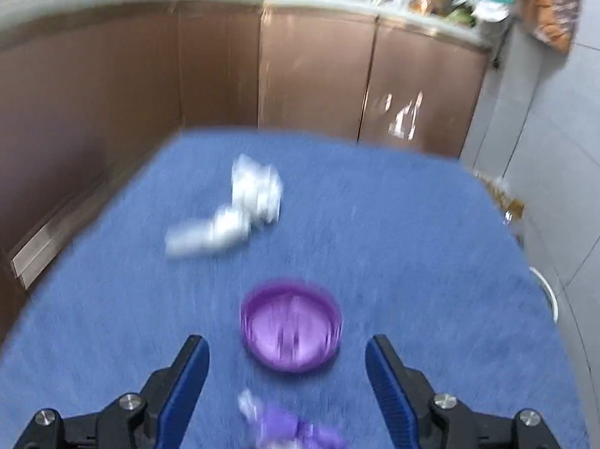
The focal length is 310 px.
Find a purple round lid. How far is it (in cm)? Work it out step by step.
Pixel: (291, 331)
Edges: (240, 328), (341, 328)
Apparent size = 341 - 240 = 101 px
Physical size ~ 8.5 cm
Depth = focal length * physical size / apparent size = 310 * 8.5 / 101 = 26.1 cm
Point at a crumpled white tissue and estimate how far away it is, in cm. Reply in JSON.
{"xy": [236, 211], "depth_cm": 34.8}
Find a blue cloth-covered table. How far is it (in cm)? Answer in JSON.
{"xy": [419, 241], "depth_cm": 37.1}
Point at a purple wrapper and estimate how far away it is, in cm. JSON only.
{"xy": [297, 434], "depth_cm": 18.0}
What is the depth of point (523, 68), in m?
0.679
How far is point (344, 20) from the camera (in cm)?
91.3
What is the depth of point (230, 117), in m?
1.018
